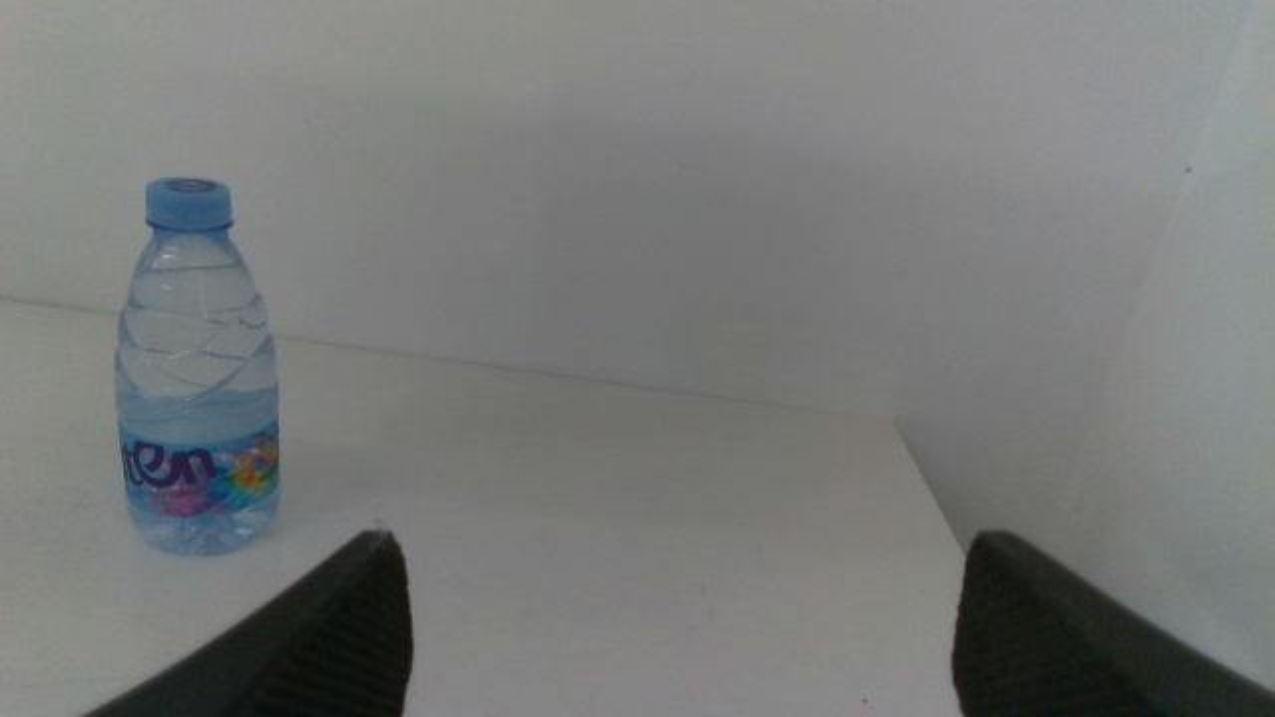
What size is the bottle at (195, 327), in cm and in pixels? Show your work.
Physical span: about 16.5 cm
Endpoints: (192, 179), (200, 552)
Span in the image = sqrt((200 - 192)^2 + (552 - 179)^2) = 373 px
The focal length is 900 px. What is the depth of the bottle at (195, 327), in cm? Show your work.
Distance = focal length * physical span / span in the image = 900 * 16.5 / 373 = 39.8 cm
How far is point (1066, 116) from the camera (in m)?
0.58
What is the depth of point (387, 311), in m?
0.64
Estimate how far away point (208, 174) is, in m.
0.60
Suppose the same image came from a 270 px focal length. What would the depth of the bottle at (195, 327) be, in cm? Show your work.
Distance = focal length * physical span / span in the image = 270 * 16.5 / 373 = 11.9 cm
